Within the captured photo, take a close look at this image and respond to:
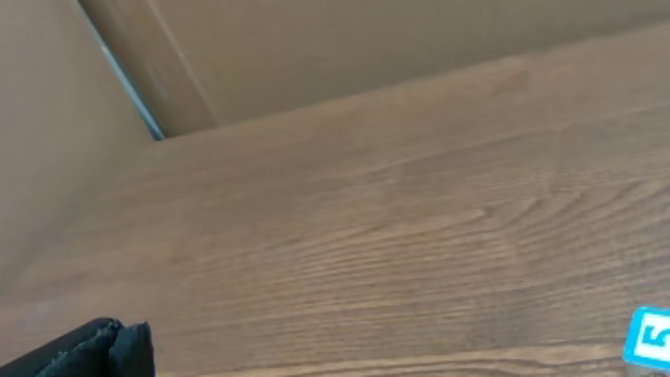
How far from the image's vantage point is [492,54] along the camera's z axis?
616 mm

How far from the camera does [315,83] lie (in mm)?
722

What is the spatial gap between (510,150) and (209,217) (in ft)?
0.915

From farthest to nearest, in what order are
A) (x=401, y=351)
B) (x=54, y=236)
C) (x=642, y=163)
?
(x=54, y=236) → (x=642, y=163) → (x=401, y=351)

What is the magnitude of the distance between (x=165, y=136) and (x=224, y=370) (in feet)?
1.903

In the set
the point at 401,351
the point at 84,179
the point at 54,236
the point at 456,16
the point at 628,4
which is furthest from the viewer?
the point at 84,179

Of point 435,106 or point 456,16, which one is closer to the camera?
point 435,106

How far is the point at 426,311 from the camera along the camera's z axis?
0.343 m

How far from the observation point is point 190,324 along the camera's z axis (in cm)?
42.9

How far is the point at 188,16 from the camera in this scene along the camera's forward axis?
736 mm

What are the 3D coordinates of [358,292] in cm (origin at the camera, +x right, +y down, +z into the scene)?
(1.6, 6.6, 38.2)

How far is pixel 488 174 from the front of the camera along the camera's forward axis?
42.9 cm

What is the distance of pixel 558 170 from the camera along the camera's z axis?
0.399 m

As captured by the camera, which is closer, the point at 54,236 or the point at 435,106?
the point at 435,106

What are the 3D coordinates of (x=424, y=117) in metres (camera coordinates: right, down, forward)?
(0.087, -0.069, 0.551)

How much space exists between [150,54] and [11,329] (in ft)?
1.325

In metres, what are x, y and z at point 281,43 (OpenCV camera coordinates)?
(-0.063, -0.176, 0.706)

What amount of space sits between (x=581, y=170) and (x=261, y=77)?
1.527 ft

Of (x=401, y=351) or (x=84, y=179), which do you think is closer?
(x=401, y=351)

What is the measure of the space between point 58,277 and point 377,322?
354mm

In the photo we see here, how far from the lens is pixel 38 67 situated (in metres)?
0.709

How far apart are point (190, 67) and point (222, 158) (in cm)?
18.8

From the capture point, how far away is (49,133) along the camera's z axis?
0.709 m
